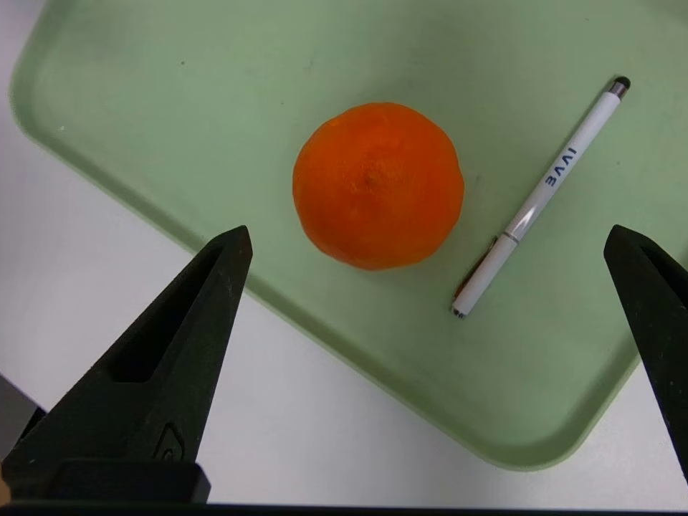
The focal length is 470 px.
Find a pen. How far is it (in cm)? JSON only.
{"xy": [536, 203], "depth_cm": 22.4}
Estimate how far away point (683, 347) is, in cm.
8.4
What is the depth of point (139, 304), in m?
0.275
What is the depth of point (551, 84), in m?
0.230
